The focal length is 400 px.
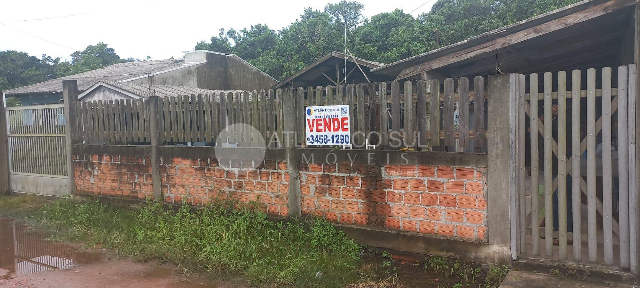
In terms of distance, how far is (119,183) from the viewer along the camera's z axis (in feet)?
22.3

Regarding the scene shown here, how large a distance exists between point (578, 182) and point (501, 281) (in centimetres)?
116

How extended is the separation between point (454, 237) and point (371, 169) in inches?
45.5

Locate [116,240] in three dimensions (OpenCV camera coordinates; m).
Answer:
(-2.63, 1.25, 5.19)

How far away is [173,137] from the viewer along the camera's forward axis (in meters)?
6.27

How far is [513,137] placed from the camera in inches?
155

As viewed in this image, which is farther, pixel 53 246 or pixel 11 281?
pixel 53 246

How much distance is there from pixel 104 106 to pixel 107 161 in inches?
39.3

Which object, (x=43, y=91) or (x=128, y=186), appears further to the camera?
(x=43, y=91)

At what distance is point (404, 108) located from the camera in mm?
4465

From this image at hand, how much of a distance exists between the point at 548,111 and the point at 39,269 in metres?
5.70

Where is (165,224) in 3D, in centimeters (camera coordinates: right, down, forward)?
(-203, 106, 527)

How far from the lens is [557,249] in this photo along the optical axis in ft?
13.5

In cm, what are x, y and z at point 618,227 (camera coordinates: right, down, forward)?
(272, 77, 366)

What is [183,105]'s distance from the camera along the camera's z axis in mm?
6164

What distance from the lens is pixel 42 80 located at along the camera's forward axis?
3089 cm

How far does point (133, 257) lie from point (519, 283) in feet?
13.9

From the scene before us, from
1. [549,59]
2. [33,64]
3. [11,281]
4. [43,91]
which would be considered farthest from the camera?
[33,64]

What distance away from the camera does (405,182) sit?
446 centimetres

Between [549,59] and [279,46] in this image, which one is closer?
[549,59]

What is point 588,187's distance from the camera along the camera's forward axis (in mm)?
3658

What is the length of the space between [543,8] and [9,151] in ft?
71.1

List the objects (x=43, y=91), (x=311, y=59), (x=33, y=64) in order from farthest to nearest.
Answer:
(x=33, y=64) → (x=311, y=59) → (x=43, y=91)
